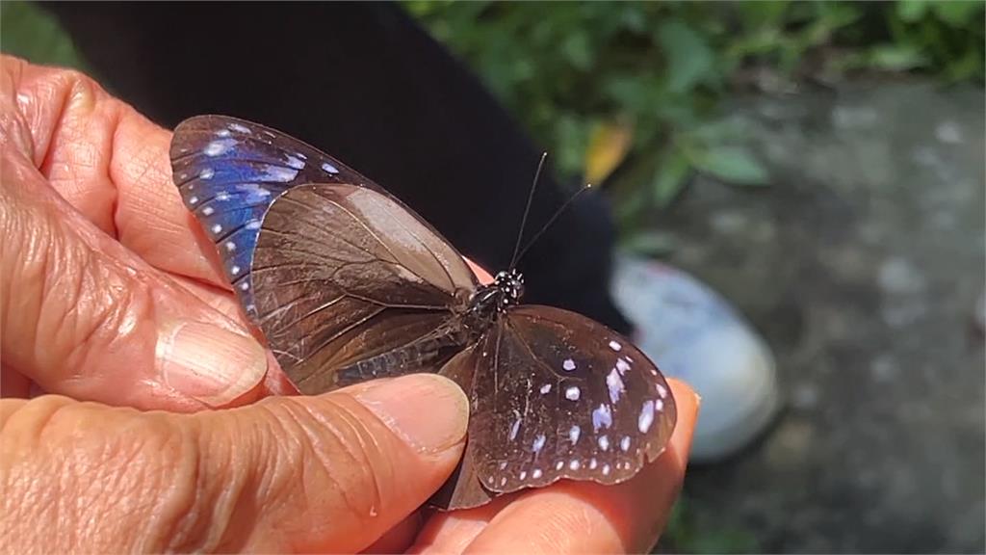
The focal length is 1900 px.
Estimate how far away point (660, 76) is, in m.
1.254
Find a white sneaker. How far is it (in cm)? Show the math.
Pixel: (701, 352)
Endpoints: (626, 254), (758, 433)
Size in pixels = √((758 - 626)² + (433 - 254)²) = 222 px
Physical size ≈ 13.0 cm
Depth = focal length · physical size / size in pixels = 1900 · 13.0 / 222 = 111.3 cm
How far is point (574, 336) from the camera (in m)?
0.681
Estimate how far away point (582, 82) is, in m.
1.250
